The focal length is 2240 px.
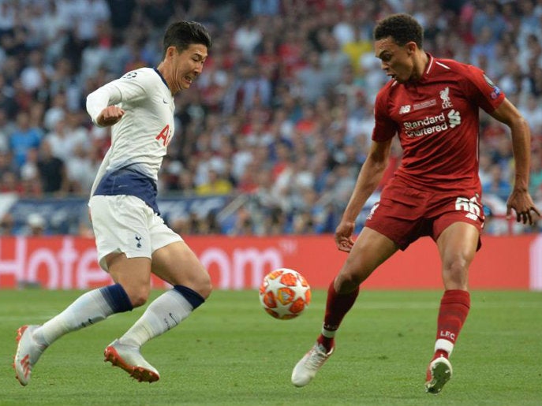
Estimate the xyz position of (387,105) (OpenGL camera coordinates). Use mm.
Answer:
(769, 645, -14774)

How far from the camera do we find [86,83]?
48873 mm

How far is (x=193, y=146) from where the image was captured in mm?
44843

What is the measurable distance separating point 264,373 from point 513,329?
694cm

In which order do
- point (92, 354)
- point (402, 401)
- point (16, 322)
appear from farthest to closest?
1. point (16, 322)
2. point (92, 354)
3. point (402, 401)

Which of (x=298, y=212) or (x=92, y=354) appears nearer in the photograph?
(x=92, y=354)

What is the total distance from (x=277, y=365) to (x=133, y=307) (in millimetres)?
3749

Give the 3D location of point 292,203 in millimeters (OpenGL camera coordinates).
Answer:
(375, 0, -39500)

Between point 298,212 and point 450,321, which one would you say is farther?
point 298,212

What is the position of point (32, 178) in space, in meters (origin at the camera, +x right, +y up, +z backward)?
(-4.45, 0.46, -41.84)

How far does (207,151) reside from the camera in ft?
144

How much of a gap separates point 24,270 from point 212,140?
7.42m

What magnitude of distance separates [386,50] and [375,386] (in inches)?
85.2

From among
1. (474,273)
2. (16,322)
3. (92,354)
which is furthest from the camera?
(474,273)

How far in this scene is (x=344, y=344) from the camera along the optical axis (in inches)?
799

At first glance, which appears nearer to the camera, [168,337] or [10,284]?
[168,337]

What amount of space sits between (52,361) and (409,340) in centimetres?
450

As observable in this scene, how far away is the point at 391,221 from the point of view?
14407 millimetres

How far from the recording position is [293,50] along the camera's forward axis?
157 feet

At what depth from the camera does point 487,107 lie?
556 inches

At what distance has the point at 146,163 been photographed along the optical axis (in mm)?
14054

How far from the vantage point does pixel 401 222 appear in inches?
565

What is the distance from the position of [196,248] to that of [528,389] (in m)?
23.9
